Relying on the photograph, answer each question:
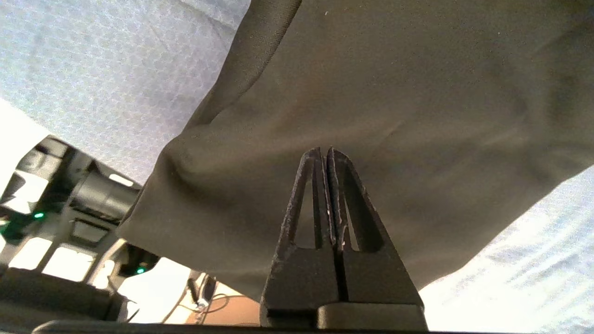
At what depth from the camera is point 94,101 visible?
0.686 ft

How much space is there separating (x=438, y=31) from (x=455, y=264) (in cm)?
20.5

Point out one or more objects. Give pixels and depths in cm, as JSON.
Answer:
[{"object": "smooth dark garment", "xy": [394, 92], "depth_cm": 17.6}]

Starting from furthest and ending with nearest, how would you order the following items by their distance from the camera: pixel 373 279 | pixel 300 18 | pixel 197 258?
pixel 197 258 → pixel 300 18 → pixel 373 279

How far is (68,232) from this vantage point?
72.3 cm

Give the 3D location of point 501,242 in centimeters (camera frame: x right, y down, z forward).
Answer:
(23.4, 8.6, 33.9)

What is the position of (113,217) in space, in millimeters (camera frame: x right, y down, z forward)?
(-459, 124, 738)

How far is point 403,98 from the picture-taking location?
17.9 centimetres

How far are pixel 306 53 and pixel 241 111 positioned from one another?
4.6cm

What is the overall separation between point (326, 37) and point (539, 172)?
20.4cm

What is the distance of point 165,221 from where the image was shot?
18.0 cm

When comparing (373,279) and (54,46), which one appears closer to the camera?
(373,279)

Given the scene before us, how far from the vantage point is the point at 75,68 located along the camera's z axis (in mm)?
196

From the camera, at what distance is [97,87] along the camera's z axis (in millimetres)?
204

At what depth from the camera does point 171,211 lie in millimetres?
178

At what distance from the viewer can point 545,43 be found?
168 millimetres

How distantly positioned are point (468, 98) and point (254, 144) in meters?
0.134

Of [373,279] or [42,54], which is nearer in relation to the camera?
[373,279]
